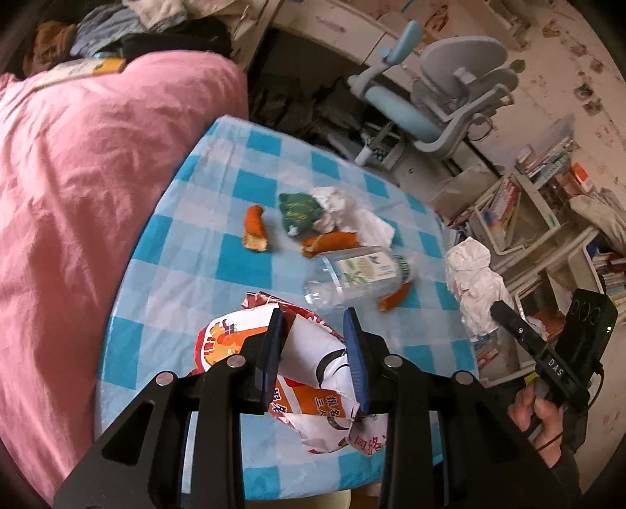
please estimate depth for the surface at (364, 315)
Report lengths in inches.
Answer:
10.6 in
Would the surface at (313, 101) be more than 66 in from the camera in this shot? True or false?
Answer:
false
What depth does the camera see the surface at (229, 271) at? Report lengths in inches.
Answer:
8.7 in
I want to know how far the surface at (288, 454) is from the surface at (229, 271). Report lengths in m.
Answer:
0.176 m
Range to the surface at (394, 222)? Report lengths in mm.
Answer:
408 mm
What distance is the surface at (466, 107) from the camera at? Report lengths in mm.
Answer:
519 mm
